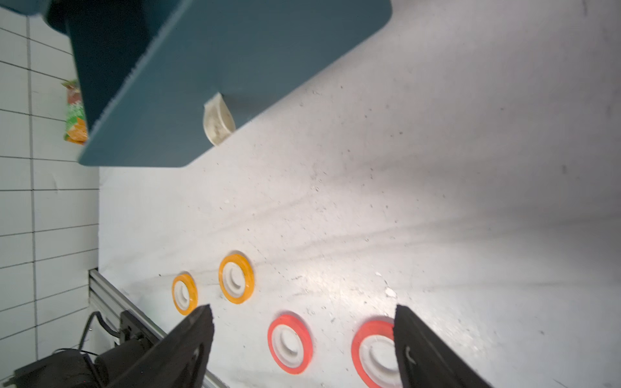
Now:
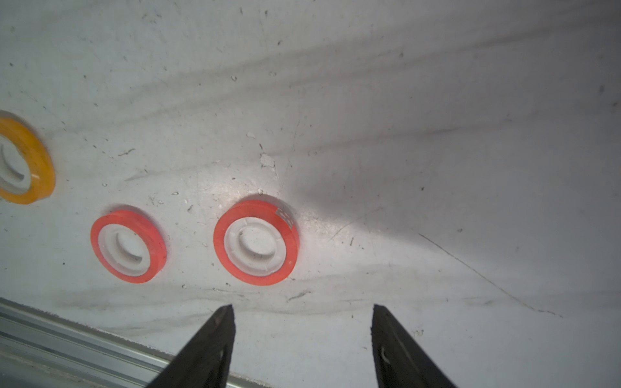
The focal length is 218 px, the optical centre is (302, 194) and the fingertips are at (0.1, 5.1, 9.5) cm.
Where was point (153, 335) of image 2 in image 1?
out of view
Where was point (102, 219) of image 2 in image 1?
[277, 320]
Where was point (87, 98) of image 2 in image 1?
[280, 246]
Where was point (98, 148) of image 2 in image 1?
[281, 274]
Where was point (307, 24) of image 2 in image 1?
[414, 211]
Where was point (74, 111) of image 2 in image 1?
[272, 253]
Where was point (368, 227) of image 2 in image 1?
[491, 361]
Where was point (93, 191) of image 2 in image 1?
[272, 300]
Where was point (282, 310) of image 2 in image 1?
out of view
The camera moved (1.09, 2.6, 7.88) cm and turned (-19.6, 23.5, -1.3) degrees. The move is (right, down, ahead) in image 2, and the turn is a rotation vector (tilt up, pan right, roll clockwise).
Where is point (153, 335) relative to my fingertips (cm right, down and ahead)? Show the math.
Match in image 1: out of view, so can't triangulate
Estimated depth: about 18.6 cm
Right of the camera: about -12.7 cm
Down from the camera: about 11.3 cm
Offset = (right, down, depth) - fingertips = (-12.7, 11.3, 18.6) - (0.1, 5.1, 9.5) = (-12.8, 6.2, 9.1) cm
Between the fingers? no
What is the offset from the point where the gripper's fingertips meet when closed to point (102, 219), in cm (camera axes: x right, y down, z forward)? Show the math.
Match in image 1: (277, 320)
Lens distortion: small
Corrected for the turn = (277, 320) rotated by (19.6, -23.5, 1.3) degrees = (183, 242)
Disparity in x = 183 - 102 = 81 px
Pixels from centre = 183 - 302 = -119 px
Depth = (focal length * move right - pixels from centre * move ahead) / disparity = (218 * 1.09 - (-119) * 7.88) / 81 = (237.62 - (-937.72)) / 81 = 1175.34 / 81 = 14.5 cm
Right of the camera = (x - centre x) * depth / focal length = (102 - 302) * 14.5 / 218 = -13.3 cm
Down from the camera = (y - centre y) * depth / focal length = (219 - 194) * 14.5 / 218 = 1.7 cm
Offset = (right, down, depth) - fingertips = (-13.3, 1.7, 14.5) - (0.1, 5.1, 9.5) = (-13.4, -3.4, 5.0) cm
Between the fingers? no
